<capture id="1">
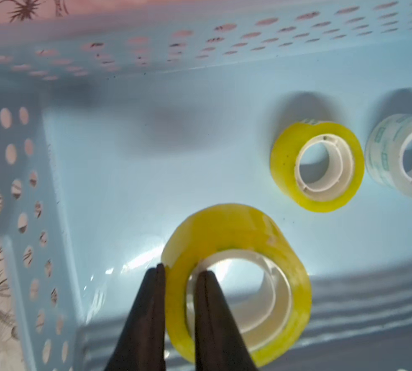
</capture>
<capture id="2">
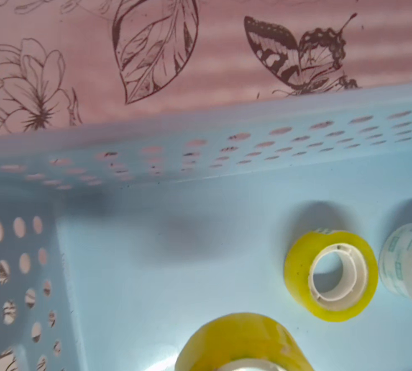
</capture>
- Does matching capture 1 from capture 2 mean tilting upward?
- no
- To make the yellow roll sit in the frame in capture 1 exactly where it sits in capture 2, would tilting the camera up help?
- yes
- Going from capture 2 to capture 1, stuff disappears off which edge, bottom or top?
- top
